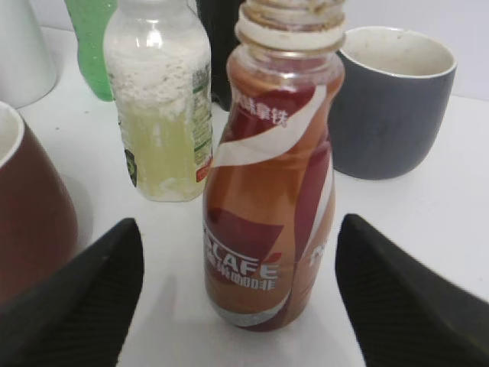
Query: What forward advance puts the fingertips level with the red mug?
A: 4.8 cm
B: 9.6 cm
Result: A
Query: How far sideways must you move the gripper to be aligned with the red mug?
A: 9.0 cm left
B: 9.0 cm right
Result: A
